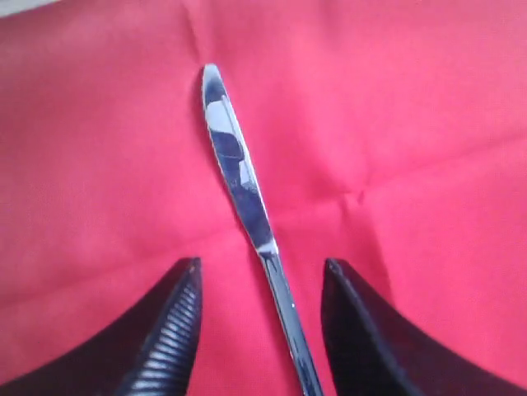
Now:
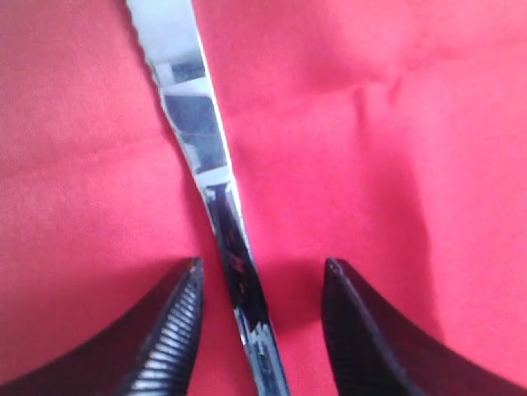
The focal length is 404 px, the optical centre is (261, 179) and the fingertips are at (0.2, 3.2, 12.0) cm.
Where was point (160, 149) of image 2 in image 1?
[235, 236]
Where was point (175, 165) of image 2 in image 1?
[244, 244]
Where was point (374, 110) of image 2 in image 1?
[350, 209]
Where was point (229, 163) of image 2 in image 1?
[274, 240]
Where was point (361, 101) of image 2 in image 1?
[343, 206]
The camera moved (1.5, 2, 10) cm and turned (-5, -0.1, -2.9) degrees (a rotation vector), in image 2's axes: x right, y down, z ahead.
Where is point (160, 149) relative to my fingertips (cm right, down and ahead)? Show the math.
In image 1: (235, 236)
Lens distortion: small
Without the rotation = (235, 236) rotated by (5, 0.1, 2.9) degrees = (234, 199)
Parallax in x = 234 - 160 = 74 px
Pixels from centre = 234 - 261 = -27 px
Depth = (focal length × move right - pixels from centre × move ahead) / parallax = (404 × 1.5 - (-27) × 10) / 74 = (606 - (-270)) / 74 = 876 / 74 = 11.8 cm
Right of the camera = (x - centre x) × depth / focal length = (160 - 261) × 11.8 / 404 = -3.0 cm
Down from the camera = (y - centre y) × depth / focal length = (149 - 179) × 11.8 / 404 = -0.9 cm
Offset = (right, down, depth) - fingertips = (-3.0, -0.9, 11.8) - (0.2, 3.2, 12.0) = (-3.2, -4.1, -0.2) cm
Would closing now pinch that exact spot? no
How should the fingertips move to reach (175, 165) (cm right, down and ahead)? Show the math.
In image 1: (244, 244)
Lens distortion: small
Without the rotation = (244, 244) rotated by (5, 0.1, 2.9) degrees = (243, 207)
Parallax in x = 243 - 175 = 68 px
Pixels from centre = 243 - 261 = -18 px
Depth = (focal length × move right - pixels from centre × move ahead) / parallax = (404 × 1.5 - (-18) × 10) / 68 = (606 - (-180)) / 68 = 786 / 68 = 11.6 cm
Right of the camera = (x - centre x) × depth / focal length = (175 - 261) × 11.6 / 404 = -2.5 cm
Down from the camera = (y - centre y) × depth / focal length = (165 - 179) × 11.6 / 404 = -0.4 cm
Offset = (right, down, depth) - fingertips = (-2.5, -0.4, 11.6) - (0.2, 3.2, 12.0) = (-2.7, -3.6, -0.4) cm
Would closing now pinch that exact spot? no
